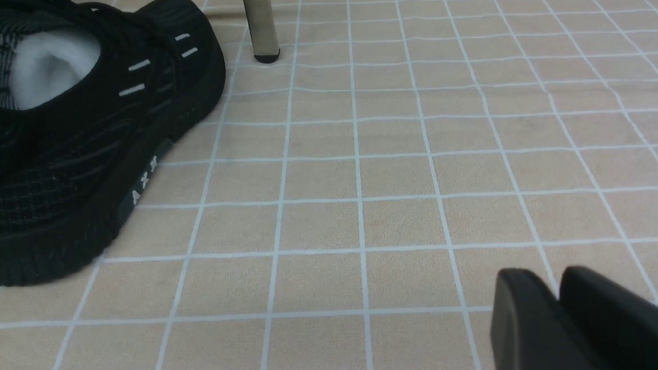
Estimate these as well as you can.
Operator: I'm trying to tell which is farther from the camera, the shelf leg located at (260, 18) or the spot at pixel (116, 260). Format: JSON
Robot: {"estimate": "shelf leg located at (260, 18)"}
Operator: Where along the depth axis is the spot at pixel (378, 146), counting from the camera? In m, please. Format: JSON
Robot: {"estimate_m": 0.347}
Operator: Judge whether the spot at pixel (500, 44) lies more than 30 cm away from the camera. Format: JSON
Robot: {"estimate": true}
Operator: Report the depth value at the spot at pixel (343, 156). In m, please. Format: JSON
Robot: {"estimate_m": 0.341}
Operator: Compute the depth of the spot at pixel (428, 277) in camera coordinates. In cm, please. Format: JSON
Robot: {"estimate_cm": 26.8}
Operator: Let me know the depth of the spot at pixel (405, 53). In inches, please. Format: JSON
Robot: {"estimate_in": 17.1}
